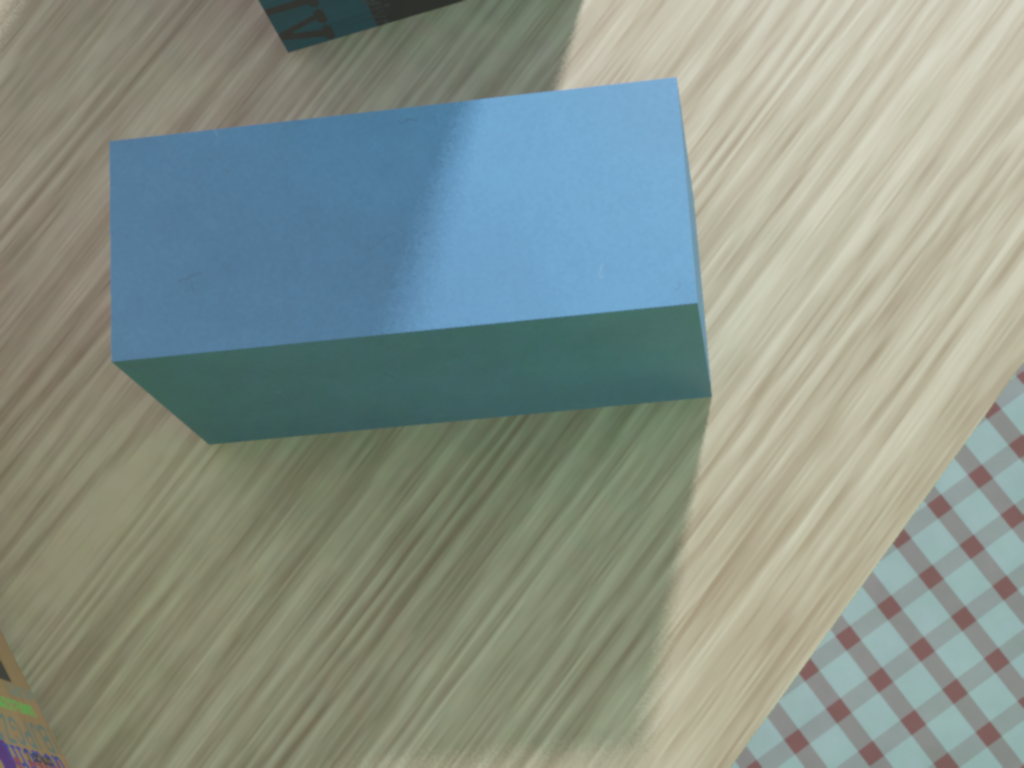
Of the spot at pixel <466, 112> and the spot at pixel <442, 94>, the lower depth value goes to the spot at pixel <466, 112>.
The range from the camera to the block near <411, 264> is 31.9 cm.
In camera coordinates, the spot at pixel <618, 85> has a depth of 32.2 cm.
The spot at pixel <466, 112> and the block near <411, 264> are 2.7 cm apart.
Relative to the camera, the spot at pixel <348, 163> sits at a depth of 32.5 cm.
